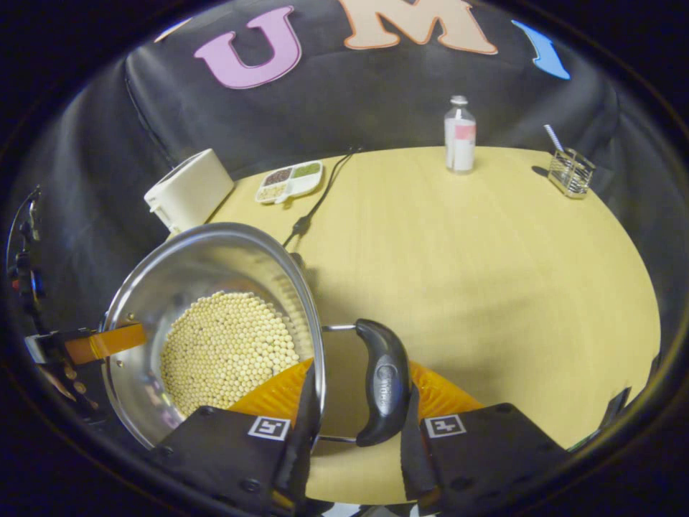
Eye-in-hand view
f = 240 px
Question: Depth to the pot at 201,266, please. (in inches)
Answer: I'd say 8.5 inches.

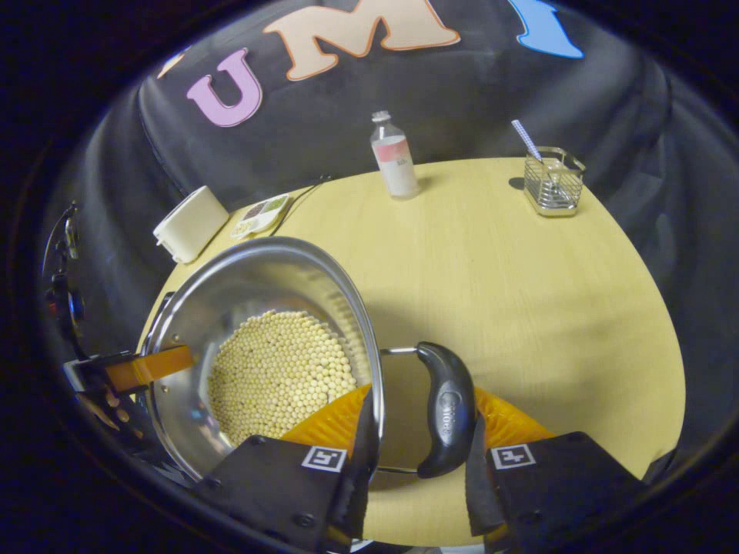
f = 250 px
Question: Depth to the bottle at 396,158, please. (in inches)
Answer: I'd say 14.9 inches.

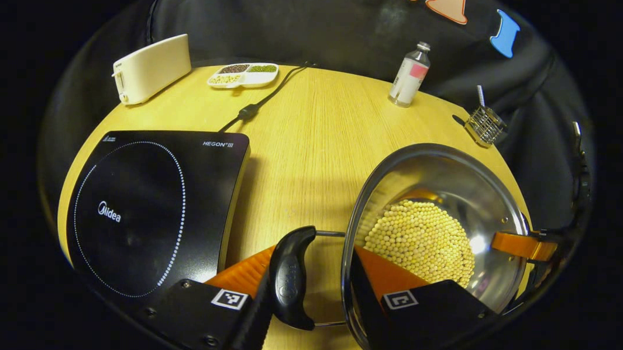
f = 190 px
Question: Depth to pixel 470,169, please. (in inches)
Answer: I'd say 6.1 inches.

